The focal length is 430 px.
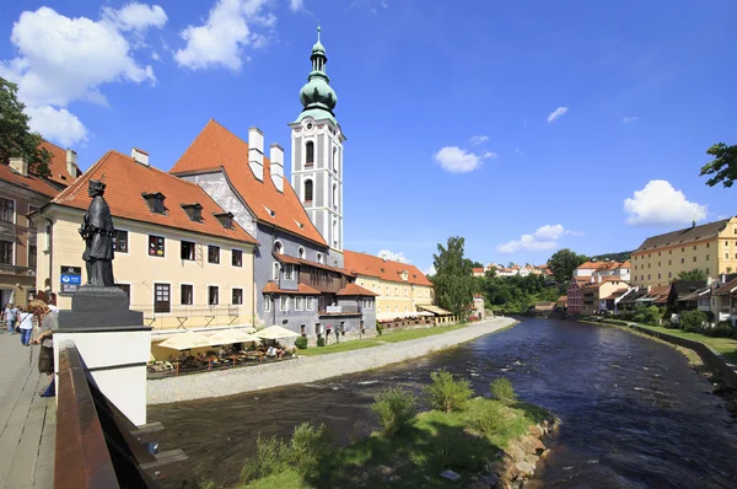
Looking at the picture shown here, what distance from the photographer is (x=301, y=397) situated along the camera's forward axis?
20.4 meters

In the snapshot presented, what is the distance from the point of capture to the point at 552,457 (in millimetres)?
13258

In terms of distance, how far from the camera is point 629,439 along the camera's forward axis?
15.1 meters

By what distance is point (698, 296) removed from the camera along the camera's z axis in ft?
181

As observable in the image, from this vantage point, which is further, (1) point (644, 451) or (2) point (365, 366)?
(2) point (365, 366)

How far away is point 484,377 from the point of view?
26297 mm

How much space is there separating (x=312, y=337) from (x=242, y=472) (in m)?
24.0

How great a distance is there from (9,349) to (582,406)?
22848 millimetres

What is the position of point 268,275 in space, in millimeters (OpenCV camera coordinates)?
(-7308, 2286, 31344)

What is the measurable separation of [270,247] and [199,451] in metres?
20.2

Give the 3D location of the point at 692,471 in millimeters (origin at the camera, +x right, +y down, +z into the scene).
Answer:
(9522, 6668, 12633)

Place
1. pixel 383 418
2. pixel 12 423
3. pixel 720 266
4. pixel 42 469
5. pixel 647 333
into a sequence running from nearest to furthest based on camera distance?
1. pixel 42 469
2. pixel 12 423
3. pixel 383 418
4. pixel 647 333
5. pixel 720 266

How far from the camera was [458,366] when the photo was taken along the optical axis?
1210 inches

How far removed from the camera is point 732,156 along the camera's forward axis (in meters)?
13.6

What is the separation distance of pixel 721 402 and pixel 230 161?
34.0 metres

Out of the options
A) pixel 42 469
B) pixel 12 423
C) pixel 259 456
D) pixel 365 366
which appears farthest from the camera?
pixel 365 366

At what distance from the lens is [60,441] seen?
71.8 inches

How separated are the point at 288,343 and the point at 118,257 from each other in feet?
43.8

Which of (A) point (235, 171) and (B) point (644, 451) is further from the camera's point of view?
(A) point (235, 171)

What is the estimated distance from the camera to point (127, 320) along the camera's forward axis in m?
4.84

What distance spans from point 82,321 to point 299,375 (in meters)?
20.5

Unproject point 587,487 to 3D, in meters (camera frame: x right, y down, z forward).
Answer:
(5.79, 6.41, 11.34)

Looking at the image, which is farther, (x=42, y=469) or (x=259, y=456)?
(x=259, y=456)
